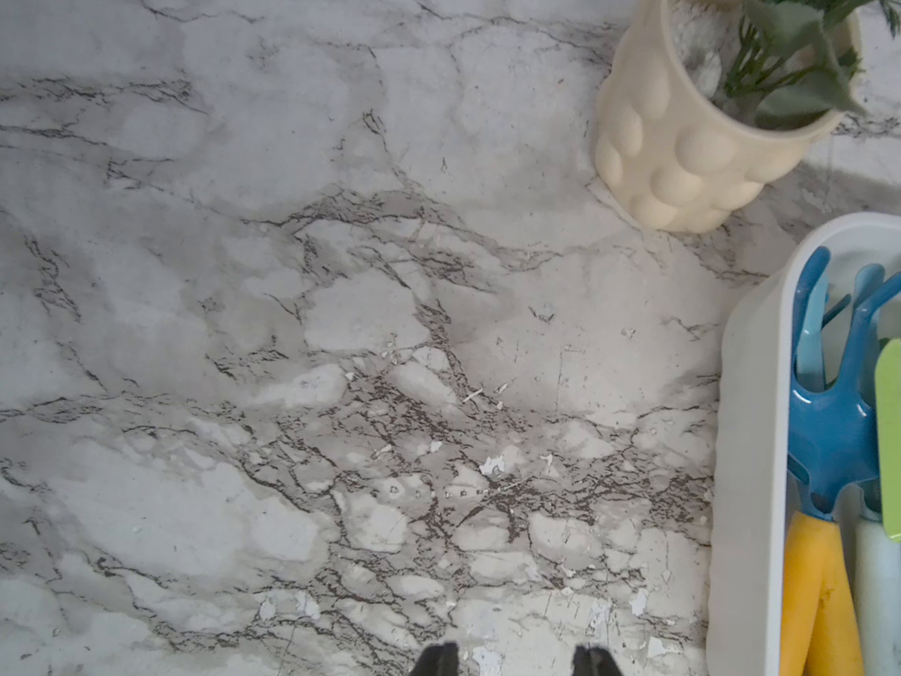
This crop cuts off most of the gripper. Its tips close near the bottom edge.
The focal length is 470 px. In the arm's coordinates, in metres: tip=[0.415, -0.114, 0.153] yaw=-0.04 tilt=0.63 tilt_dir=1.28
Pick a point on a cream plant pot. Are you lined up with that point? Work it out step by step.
Cream plant pot: at (684, 164)
Where the gripper would land if lowered straight down: (463, 556)
Offset right in the picture ≈ 0.088 m
Offset up in the picture ≈ 0.161 m
Picture right, in the arm's axes = (cos(yaw), sin(yaw)) = (cos(-0.04), sin(-0.04)) = (0.999, -0.040)
Picture up, in the arm's axes = (-sin(yaw), cos(yaw)) = (0.040, 0.999)
Move = offset right × picture right + offset up × picture up = 0.088 × (0.999, -0.040) + 0.161 × (0.040, 0.999) = (0.094, 0.157) m
Target = tip + move = (0.415, -0.114) + (0.094, 0.157) = (0.509, 0.043) m
Distance to move = √(0.094² + 0.157²) = 0.183 m
Lined up (within 0.02 m)? 0.183 ≥ 0.02, so no
